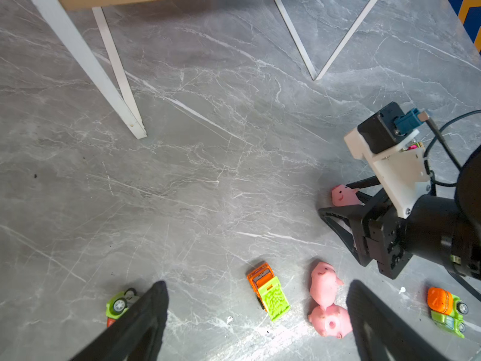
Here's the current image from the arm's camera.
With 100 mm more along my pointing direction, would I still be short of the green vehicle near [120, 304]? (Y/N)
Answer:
N.
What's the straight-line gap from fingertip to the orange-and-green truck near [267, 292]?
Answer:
About 144 mm.
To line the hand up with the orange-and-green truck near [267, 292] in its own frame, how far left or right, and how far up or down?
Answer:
10 mm to the right, 117 mm down.
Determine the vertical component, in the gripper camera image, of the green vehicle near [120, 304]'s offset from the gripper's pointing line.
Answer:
100 mm down.
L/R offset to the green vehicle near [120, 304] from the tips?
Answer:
131 mm to the left.
